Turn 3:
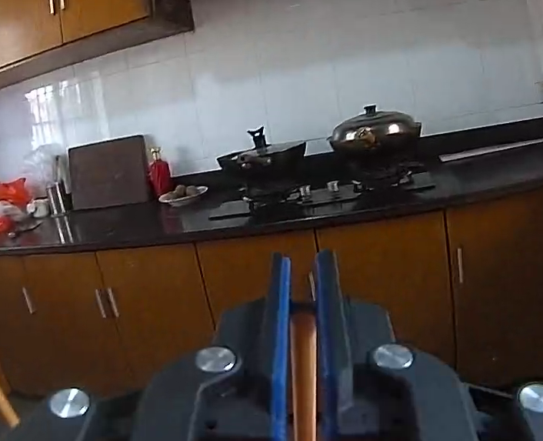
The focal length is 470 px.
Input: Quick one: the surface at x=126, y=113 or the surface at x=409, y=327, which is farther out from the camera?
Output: surface at x=126, y=113
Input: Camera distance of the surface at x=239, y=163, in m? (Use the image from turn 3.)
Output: 1.5
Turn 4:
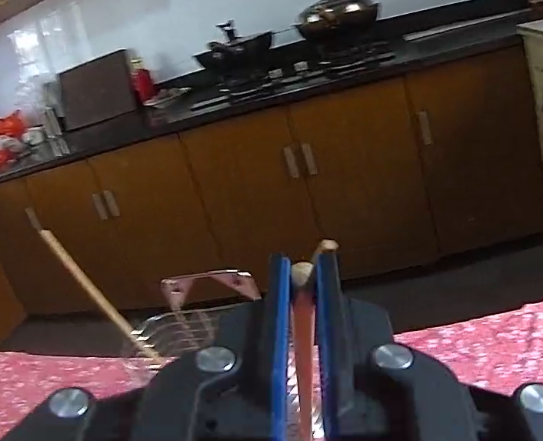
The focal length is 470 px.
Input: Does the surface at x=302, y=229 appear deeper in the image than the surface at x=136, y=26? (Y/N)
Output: N.
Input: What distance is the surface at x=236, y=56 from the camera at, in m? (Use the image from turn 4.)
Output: 1.6
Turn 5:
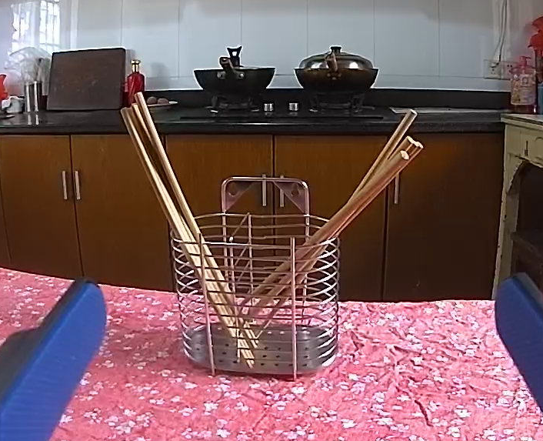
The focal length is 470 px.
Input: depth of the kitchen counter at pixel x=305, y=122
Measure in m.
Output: 1.5
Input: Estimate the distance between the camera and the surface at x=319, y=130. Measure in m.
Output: 1.5
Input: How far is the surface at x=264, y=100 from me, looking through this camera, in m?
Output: 1.8
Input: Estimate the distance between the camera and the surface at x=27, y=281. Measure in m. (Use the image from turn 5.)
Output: 0.6
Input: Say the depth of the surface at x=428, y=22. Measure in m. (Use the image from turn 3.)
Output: 1.6
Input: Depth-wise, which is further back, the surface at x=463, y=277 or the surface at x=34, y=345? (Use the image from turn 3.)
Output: surface at x=34, y=345
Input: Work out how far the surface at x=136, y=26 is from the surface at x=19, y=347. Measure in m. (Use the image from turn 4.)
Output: 1.6
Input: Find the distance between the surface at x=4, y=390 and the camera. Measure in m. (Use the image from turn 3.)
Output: 1.8
